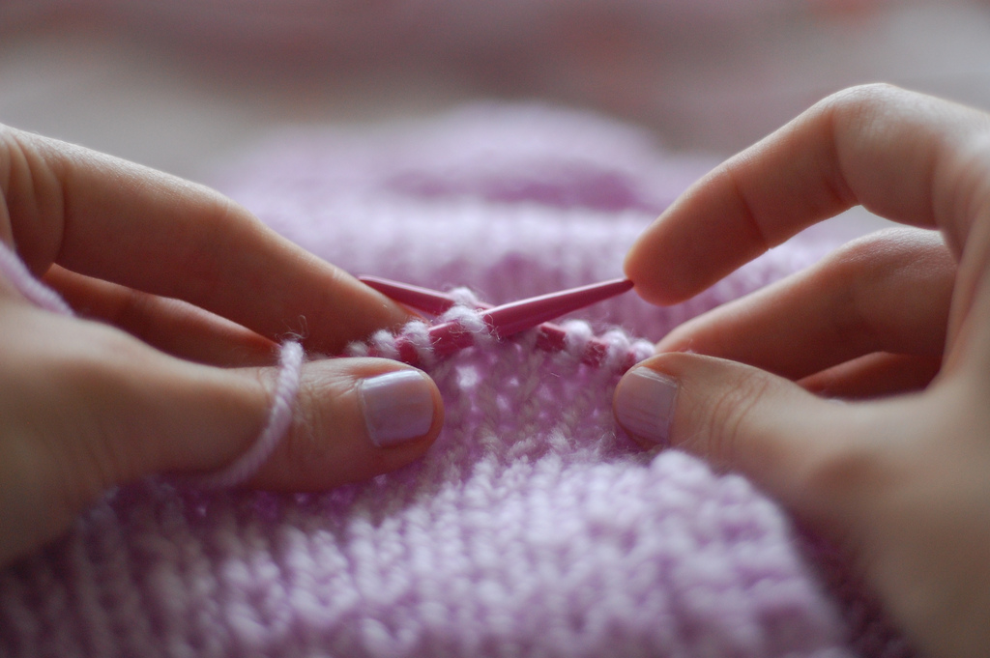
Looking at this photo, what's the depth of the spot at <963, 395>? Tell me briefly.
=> It's roughly 16.1 centimeters from the lens.
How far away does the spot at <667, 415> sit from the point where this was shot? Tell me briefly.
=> The depth is 20.2 centimeters.
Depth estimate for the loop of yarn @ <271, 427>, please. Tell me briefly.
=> Around 18.4 centimeters.
